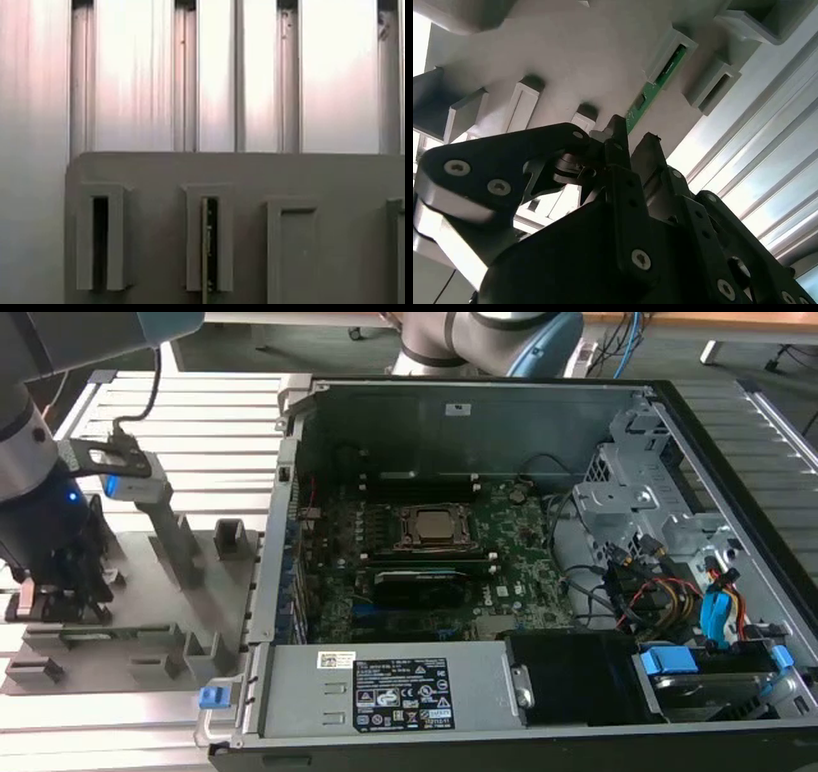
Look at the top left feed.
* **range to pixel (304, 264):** 7.9 inches.
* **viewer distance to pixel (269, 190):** 8.3 inches.
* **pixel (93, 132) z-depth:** 8.7 inches.
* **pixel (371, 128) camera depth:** 8.9 inches.
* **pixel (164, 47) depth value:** 9.0 inches.
